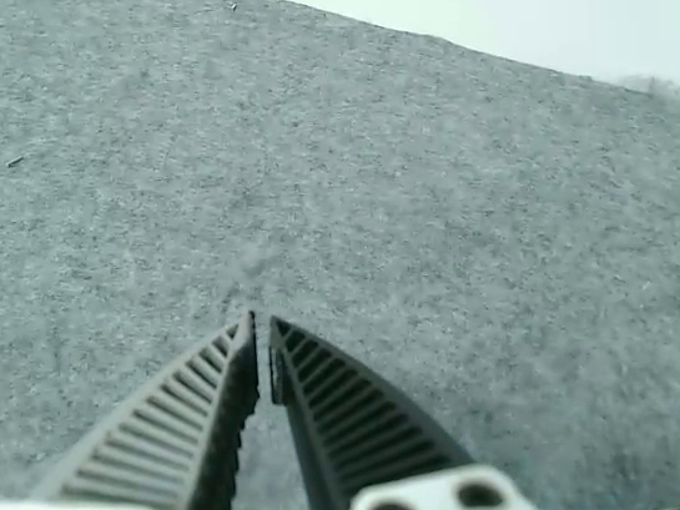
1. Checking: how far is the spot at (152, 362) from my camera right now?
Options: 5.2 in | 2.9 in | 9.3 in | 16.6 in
9.3 in
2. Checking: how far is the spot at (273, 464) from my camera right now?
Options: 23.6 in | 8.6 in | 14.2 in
8.6 in
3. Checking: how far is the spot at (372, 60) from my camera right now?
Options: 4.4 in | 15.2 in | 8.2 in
15.2 in
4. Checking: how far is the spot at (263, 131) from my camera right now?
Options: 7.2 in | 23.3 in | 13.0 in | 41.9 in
13.0 in
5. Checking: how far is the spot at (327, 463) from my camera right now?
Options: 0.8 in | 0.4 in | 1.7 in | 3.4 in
3.4 in
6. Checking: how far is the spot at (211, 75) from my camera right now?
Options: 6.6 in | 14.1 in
14.1 in
